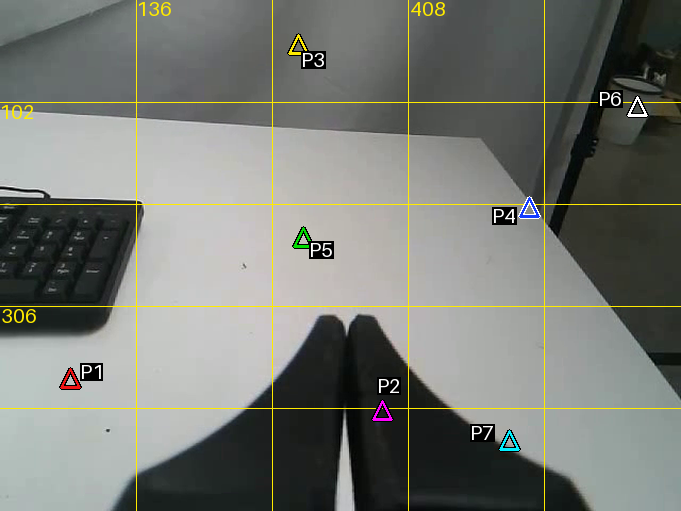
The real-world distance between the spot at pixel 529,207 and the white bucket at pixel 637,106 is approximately 2.786 meters.
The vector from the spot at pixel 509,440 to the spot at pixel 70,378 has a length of 0.266 meters.
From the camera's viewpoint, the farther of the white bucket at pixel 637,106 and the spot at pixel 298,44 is the white bucket at pixel 637,106.
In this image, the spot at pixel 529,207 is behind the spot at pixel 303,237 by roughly 0.100 meters.
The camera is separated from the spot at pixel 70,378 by 0.318 meters.
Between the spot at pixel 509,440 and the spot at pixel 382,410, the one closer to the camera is the spot at pixel 382,410.
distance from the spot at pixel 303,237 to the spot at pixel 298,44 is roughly 0.462 meters
